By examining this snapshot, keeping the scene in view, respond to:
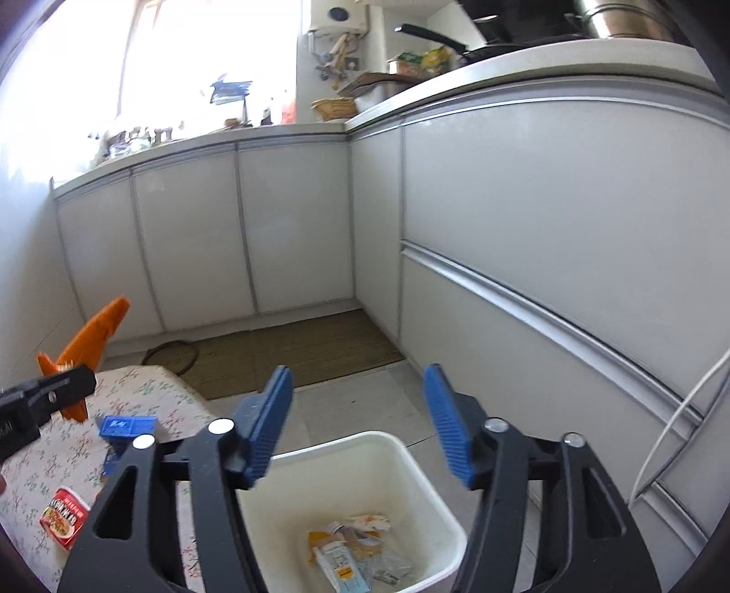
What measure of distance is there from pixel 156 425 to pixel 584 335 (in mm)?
576

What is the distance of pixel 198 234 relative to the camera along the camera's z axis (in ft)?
2.752

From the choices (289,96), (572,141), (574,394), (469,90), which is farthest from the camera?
(289,96)

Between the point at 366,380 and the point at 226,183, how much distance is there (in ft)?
2.575

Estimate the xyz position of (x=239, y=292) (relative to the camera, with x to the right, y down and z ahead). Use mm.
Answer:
(-444, -35, 979)

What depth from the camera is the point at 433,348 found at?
653 mm

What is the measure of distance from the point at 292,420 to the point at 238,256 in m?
0.589

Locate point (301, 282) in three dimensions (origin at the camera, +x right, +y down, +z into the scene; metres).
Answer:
(-0.219, -0.076, 1.055)

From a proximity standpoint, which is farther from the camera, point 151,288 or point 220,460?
point 151,288

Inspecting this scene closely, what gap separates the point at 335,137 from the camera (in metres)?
0.872

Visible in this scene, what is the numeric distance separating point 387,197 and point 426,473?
2.278 ft

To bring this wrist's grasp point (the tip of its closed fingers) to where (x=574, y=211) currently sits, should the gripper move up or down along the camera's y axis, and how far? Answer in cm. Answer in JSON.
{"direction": "up", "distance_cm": 14.8}

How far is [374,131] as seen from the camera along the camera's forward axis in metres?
0.706

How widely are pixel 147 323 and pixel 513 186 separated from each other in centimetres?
121.0

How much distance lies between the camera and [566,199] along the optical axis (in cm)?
26.5

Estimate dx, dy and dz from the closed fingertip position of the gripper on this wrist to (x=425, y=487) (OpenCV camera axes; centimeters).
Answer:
(7.4, 17.6, 13.7)

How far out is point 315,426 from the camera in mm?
668

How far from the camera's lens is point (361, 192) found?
891mm

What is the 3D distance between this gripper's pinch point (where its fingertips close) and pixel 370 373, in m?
0.748

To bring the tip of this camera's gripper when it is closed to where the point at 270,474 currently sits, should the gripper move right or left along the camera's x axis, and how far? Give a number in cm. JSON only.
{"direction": "left", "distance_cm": 11.5}

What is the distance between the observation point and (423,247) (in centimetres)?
62.0

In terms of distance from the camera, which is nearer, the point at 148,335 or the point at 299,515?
the point at 299,515

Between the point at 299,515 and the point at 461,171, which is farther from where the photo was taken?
the point at 461,171

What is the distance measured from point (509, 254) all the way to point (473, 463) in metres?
0.393

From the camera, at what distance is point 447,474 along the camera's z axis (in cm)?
51.5

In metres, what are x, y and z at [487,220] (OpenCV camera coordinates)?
(0.208, -0.133, 0.415)

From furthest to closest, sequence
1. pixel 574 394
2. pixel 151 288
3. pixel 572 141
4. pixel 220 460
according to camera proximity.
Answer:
pixel 151 288 → pixel 574 394 → pixel 572 141 → pixel 220 460
